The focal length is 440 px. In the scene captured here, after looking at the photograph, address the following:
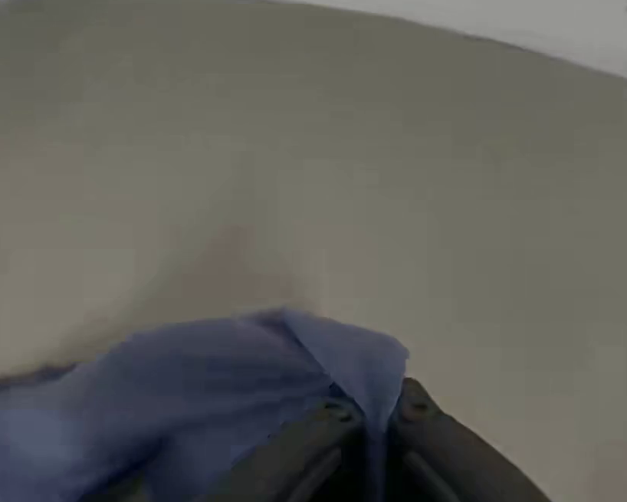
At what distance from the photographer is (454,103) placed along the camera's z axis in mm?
660

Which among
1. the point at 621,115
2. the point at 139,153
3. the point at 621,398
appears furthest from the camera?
the point at 621,115

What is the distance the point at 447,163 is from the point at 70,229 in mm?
488

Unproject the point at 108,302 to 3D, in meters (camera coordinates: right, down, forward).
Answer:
(-0.205, 0.054, 0.409)

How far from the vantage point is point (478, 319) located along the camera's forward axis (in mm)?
443

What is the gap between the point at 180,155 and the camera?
1.725ft

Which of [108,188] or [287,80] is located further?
[287,80]

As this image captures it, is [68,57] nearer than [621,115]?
Yes

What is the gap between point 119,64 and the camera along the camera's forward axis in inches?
24.43

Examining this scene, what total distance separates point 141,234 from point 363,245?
0.804 ft

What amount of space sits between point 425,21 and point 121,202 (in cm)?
74.3

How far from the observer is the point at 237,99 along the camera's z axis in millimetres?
600

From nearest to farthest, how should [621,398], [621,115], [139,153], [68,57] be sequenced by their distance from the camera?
1. [621,398]
2. [139,153]
3. [68,57]
4. [621,115]

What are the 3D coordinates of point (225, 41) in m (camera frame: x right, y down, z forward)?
(-0.162, -0.358, 0.690)

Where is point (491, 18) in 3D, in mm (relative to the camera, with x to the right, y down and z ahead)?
(387, -517, 813)

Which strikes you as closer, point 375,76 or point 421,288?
point 421,288

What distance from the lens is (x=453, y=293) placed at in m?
0.46

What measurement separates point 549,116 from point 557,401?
1.736 ft

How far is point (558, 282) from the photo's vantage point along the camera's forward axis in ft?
1.57

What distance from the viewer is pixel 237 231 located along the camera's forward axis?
47.3 centimetres

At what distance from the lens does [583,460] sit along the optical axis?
1.173ft

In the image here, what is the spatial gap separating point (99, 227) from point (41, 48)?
0.45m

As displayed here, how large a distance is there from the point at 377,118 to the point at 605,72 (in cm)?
73.1
